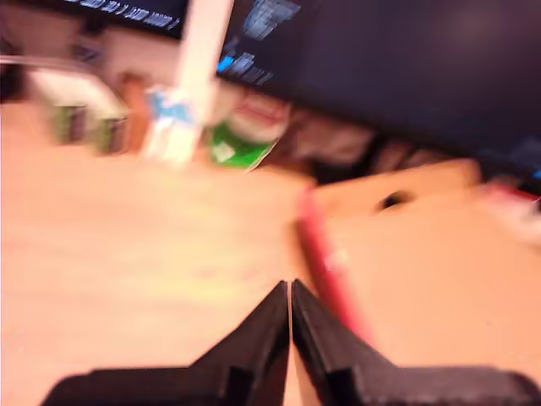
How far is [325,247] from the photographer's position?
1.243ft

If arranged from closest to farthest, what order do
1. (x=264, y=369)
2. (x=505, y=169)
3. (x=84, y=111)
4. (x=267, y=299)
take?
1. (x=264, y=369)
2. (x=267, y=299)
3. (x=84, y=111)
4. (x=505, y=169)

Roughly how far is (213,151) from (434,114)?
295 millimetres

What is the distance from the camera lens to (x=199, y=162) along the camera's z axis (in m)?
0.52

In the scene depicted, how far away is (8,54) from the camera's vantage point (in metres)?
0.50

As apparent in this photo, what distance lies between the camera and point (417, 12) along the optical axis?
0.44 meters

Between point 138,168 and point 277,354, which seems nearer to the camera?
point 277,354

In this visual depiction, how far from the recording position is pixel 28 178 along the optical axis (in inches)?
14.44

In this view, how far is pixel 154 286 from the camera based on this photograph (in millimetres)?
309

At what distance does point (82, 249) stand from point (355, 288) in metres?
0.24

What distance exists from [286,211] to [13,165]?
0.964 ft

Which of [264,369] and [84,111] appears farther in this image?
[84,111]

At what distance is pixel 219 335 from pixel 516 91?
1.551ft

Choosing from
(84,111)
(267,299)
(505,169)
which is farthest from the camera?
(505,169)

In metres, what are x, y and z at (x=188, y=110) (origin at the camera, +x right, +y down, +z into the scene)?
(-0.124, -0.138, 0.524)

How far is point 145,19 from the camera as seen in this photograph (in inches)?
17.99

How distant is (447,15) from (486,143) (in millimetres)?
177

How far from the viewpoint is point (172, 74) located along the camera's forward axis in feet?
1.86

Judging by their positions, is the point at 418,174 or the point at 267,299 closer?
the point at 267,299

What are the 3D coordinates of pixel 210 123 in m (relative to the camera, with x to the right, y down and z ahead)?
(-0.111, -0.139, 0.610)

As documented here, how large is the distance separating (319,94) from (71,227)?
0.32 m

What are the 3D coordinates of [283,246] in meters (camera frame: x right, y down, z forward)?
(0.004, 0.039, 0.418)

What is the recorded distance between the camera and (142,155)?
47.7 cm
